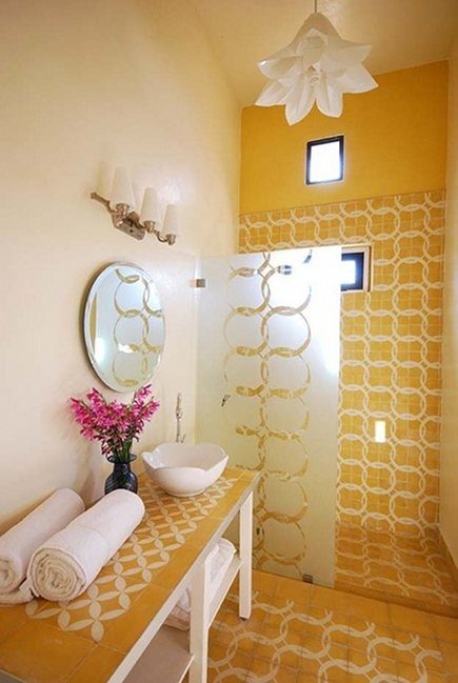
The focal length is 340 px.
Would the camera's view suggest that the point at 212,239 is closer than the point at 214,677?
No

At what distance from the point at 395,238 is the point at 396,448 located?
1.53m

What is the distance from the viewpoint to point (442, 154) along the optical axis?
2.37 metres

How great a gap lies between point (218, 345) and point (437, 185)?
1.91 metres

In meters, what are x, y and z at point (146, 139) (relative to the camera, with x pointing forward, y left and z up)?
(1.64, 0.40, 0.98)

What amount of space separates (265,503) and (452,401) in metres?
1.34

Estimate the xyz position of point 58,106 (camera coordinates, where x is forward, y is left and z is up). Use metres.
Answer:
(1.15, 0.58, 0.80)

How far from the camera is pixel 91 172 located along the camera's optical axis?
4.24ft

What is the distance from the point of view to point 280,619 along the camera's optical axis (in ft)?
5.45

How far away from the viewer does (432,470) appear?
2.38 metres

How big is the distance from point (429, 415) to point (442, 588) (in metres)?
1.03

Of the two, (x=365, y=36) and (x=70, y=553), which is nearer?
(x=70, y=553)

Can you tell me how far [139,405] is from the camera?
51.9 inches

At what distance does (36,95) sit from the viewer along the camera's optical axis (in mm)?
1062

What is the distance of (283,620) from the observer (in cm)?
166

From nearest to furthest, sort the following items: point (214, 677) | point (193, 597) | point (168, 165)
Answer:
point (193, 597) → point (214, 677) → point (168, 165)

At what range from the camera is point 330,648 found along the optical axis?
1.51 meters

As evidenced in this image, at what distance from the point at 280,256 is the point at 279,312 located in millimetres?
326

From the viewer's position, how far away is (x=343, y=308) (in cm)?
258

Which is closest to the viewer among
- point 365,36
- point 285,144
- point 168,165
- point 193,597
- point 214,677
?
point 193,597

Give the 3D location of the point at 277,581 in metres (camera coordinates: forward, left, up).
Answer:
(1.94, -0.28, -1.38)

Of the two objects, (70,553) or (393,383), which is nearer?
(70,553)

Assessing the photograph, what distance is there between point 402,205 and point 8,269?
2510 millimetres
